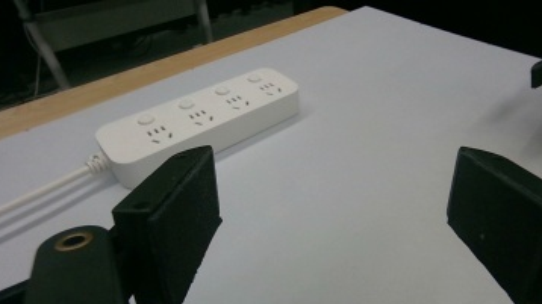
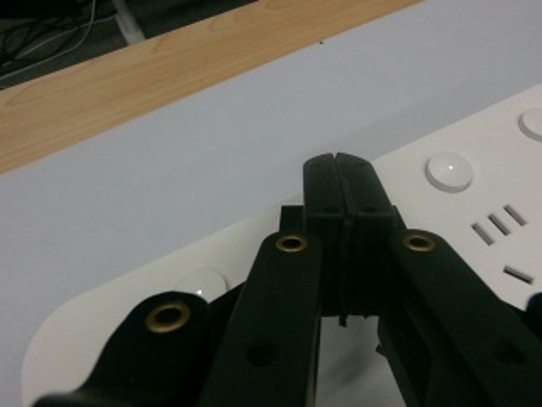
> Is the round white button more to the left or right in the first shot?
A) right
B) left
B
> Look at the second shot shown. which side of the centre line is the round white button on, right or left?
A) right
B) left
A
